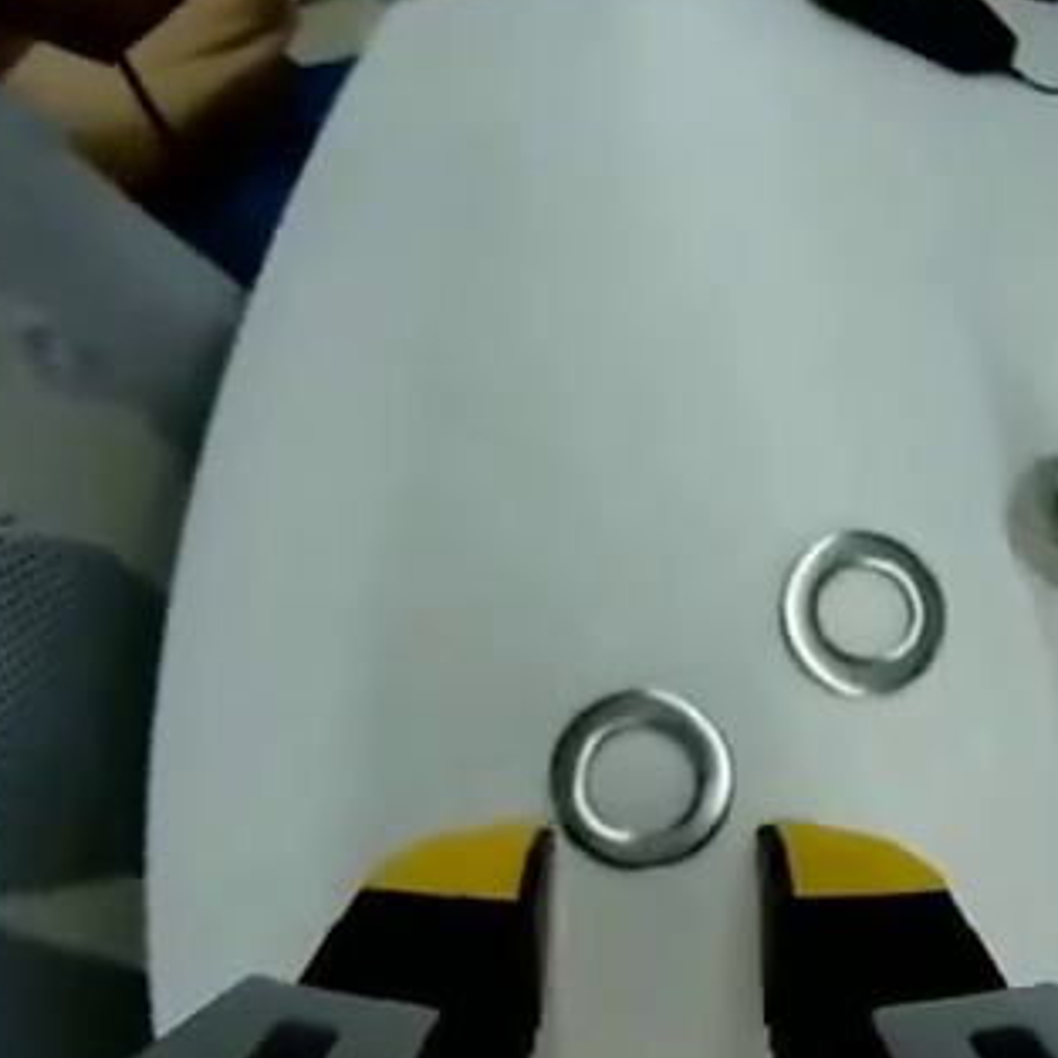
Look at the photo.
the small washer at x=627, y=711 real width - 3.5 cm.
